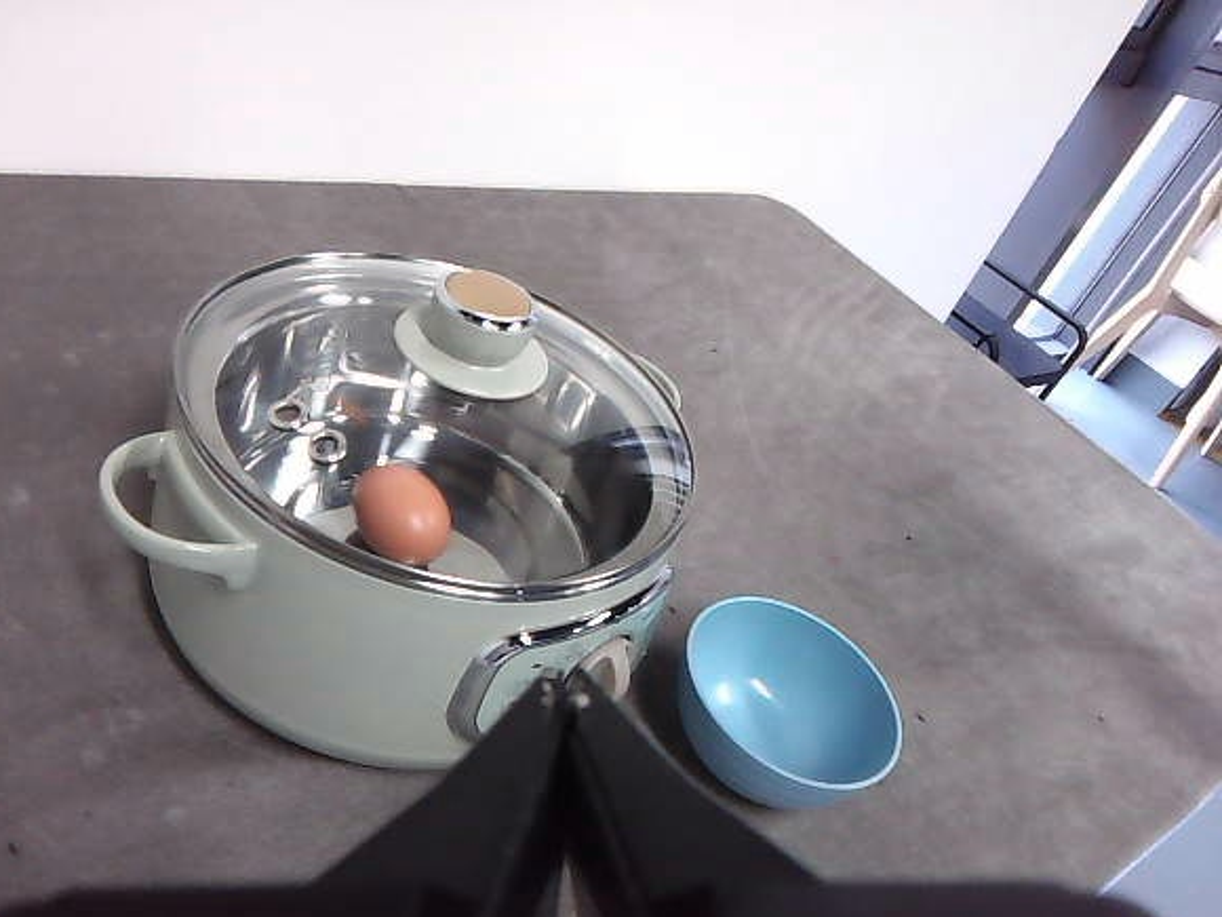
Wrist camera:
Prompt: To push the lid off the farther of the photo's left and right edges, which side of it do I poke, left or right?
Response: left

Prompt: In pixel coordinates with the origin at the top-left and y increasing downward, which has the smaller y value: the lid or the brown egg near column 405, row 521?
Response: the lid

